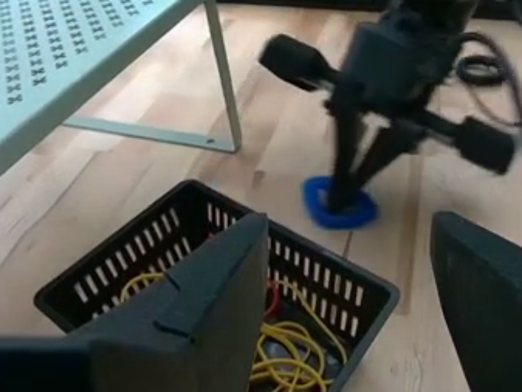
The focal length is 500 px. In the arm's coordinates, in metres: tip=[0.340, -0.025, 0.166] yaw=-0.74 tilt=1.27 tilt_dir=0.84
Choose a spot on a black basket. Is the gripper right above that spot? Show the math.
Black basket: at (350, 298)
Where the gripper would land: below the picture
Offset right in the picture ≈ 0.007 m
Offset up in the picture ≈ 0.087 m
Picture right, in the arm's axes = (cos(yaw), sin(yaw)) = (cos(-0.74), sin(-0.74)) = (0.738, -0.674)
Picture up, in the arm's axes = (-sin(yaw), cos(yaw)) = (0.674, 0.738)
Move = offset right × picture right + offset up × picture up = 0.007 × (0.738, -0.674) + 0.087 × (0.674, 0.738) = (0.064, 0.059) m
New position = tip + move = (0.340, -0.025) + (0.064, 0.059) = (0.404, 0.034) m
Distance to move = √(0.064² + 0.059²) = 0.087 m
Lined up (within 0.02 m)? 0.087 ≥ 0.02, so no
